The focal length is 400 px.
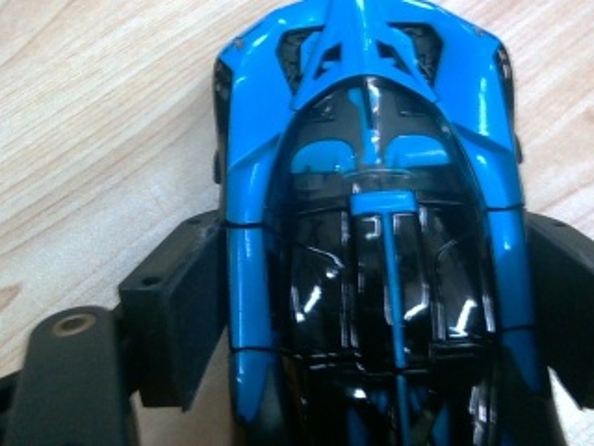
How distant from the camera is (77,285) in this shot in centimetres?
11.0

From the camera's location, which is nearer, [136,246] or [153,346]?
[153,346]

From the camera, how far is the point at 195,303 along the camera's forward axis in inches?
2.86

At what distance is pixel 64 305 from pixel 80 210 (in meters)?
0.03

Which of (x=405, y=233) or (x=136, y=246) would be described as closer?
(x=405, y=233)

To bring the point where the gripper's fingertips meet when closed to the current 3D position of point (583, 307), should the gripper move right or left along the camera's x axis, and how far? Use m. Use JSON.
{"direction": "right", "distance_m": 0.028}

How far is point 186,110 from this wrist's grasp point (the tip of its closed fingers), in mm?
64

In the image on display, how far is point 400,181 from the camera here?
0.248 ft

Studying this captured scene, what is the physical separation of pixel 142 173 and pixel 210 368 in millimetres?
55

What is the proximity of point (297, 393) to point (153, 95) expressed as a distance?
0.09 meters

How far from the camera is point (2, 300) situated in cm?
11.1

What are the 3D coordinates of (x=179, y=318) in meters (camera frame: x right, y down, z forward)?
(-0.019, 0.015, 0.067)

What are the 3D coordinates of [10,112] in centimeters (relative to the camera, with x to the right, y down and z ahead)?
(-8.0, -3.1, 12.0)

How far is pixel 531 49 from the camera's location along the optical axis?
4.32 inches

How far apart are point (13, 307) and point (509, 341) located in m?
0.12

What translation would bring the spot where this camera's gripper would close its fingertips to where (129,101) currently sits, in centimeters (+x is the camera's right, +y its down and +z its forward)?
(-6.7, -4.2, 0.5)

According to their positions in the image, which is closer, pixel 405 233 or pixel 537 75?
pixel 405 233

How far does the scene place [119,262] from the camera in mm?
109

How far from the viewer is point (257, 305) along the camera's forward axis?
7.9 centimetres

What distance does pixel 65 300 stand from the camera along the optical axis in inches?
4.29

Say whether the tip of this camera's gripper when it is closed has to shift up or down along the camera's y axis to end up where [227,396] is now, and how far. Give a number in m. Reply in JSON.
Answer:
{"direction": "down", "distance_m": 0.035}

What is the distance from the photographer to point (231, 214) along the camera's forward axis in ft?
0.27

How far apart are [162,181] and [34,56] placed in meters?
0.06

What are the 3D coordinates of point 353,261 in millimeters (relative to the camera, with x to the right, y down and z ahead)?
(10, 7, 73)

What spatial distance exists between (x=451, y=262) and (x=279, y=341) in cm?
3.5
